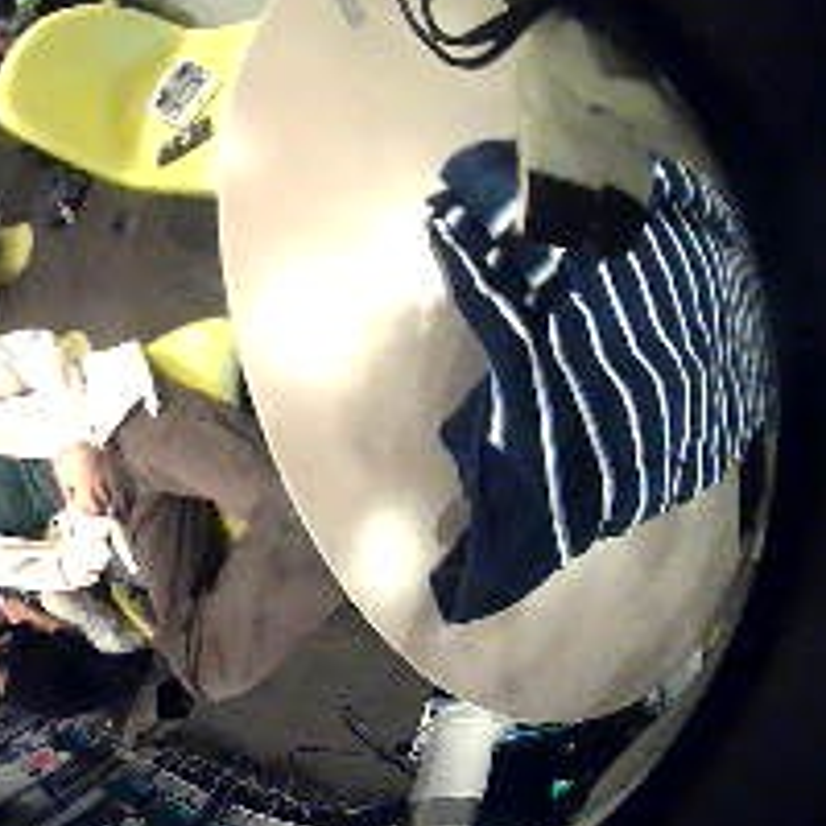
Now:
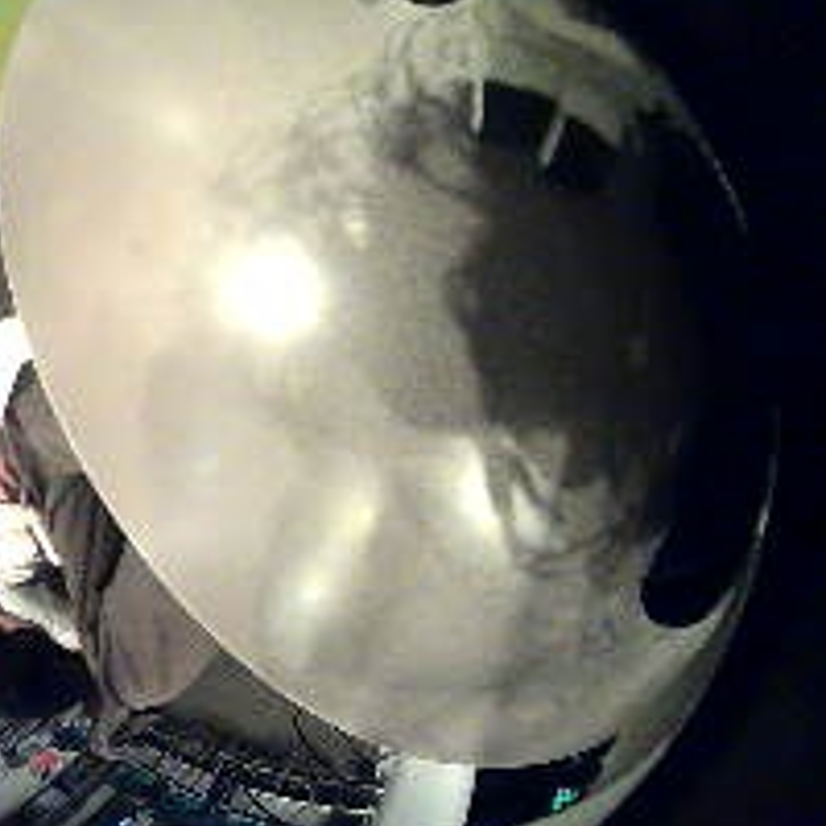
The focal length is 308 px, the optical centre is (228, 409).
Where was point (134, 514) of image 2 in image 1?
[330, 535]
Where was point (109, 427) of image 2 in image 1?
[331, 486]
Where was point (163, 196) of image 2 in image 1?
[398, 383]
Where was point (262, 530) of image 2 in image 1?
[413, 542]
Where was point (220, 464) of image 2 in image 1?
[400, 510]
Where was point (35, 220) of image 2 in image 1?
[289, 353]
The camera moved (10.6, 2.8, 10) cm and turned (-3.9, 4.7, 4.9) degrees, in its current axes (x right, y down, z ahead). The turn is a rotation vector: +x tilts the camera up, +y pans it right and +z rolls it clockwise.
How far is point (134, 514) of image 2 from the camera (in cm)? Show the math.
In image 1: (330, 535)
Lens distortion: too large to triangulate
Depth ≈ 12.7 cm
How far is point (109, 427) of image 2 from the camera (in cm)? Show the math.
In image 1: (331, 486)
Lens distortion: small
Corrected for the turn = (331, 486) rotated by (3.9, -4.7, -4.9) degrees = (307, 455)
Shift in x = 307 - 109 = 198 px
Pixels from centre = 307 - 228 = 79 px
Depth = (focal length × move right - pixels from centre × move ahead) / shift = (308 × 10.6 - 79 × 10) / 198 = (3264.8 - 790) / 198 = 2474.8 / 198 = 12.5 cm
